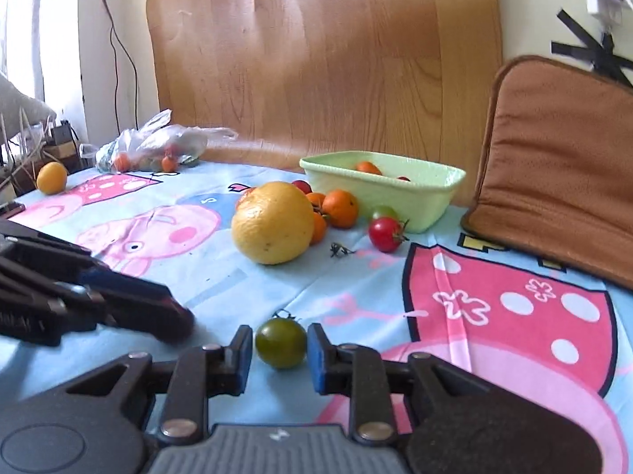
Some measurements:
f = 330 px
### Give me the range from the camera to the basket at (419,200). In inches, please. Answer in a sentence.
From the viewpoint of this photo, the basket at (419,200) is 11.3 in away.

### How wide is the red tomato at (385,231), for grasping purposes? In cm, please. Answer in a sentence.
The real-world width of the red tomato at (385,231) is close to 3.0 cm.

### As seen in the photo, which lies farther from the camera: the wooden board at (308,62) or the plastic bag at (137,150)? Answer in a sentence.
Between the wooden board at (308,62) and the plastic bag at (137,150), the one lying at greater depth is the plastic bag.

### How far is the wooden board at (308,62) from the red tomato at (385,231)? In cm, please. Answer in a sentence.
From the wooden board at (308,62) to the red tomato at (385,231) it is 36.4 cm.

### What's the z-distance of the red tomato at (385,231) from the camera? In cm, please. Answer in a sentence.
The red tomato at (385,231) appears at a camera distance of 26.5 cm.

